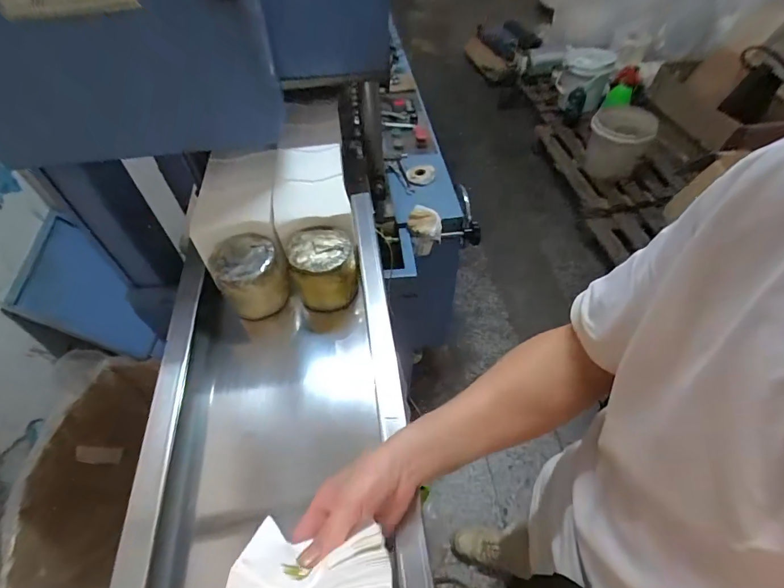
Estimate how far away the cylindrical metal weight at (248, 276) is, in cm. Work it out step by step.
Edge pixels: (231, 236), (271, 316)
True size ≈ 13.8 cm
Size in pixels = √((271 - 231)² + (316 - 236)²) = 89 px
Focal length ≈ 410 px
Distance = focal length · true size / size in pixels = 410 · 13.8 / 89 = 63.6 cm
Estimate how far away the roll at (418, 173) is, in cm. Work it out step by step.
Edge pixels: (405, 175), (435, 175)
True size ≈ 8.3 cm
Size in pixels = 435 - 405 = 30 px
Distance = focal length · true size / size in pixels = 410 · 8.3 / 30 = 113.4 cm
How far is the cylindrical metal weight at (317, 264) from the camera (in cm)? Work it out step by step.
Edge pixels: (322, 226), (322, 312)
True size ≈ 13.4 cm
Size in pixels = 312 - 226 = 86 px
Distance = focal length · true size / size in pixels = 410 · 13.4 / 86 = 63.9 cm
